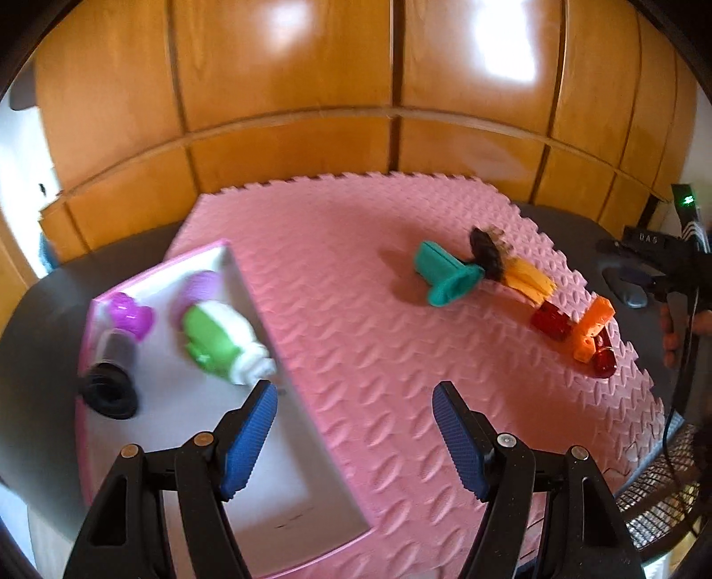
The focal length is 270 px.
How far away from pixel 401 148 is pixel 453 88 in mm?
169

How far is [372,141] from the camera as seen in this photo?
1.435 ft

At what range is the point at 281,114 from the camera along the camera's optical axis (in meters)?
0.37

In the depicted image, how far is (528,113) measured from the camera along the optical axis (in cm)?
38.8

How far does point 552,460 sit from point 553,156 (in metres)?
0.73

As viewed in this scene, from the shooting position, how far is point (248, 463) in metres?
0.08

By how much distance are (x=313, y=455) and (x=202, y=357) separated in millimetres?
99

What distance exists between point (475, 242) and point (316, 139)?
343 millimetres

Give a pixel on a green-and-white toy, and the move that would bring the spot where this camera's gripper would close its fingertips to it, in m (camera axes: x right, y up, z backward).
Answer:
(218, 343), offset (-0.088, 0.013, -0.031)

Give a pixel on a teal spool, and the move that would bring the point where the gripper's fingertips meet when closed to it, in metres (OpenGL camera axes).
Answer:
(445, 279), offset (0.083, 0.063, -0.109)

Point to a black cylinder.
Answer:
[109, 383]

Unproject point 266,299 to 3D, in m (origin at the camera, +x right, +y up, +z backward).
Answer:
(-0.086, 0.011, -0.261)

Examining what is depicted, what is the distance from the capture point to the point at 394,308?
0.26 meters

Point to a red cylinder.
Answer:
[605, 361]

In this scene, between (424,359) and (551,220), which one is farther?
(551,220)

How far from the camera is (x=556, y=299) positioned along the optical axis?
27.1cm

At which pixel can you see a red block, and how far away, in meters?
(552, 323), 0.226 meters

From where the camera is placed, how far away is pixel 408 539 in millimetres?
125

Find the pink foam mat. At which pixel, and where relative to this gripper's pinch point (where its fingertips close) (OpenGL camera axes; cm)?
(356, 290), offset (0.2, 5.5, -14.1)

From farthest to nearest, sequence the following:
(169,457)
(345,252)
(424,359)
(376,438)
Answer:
(345,252) → (424,359) → (376,438) → (169,457)

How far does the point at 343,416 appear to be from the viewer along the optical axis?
0.608 feet

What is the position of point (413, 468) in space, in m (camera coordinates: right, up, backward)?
(0.040, -0.106, -0.159)

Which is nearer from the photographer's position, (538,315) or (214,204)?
(538,315)
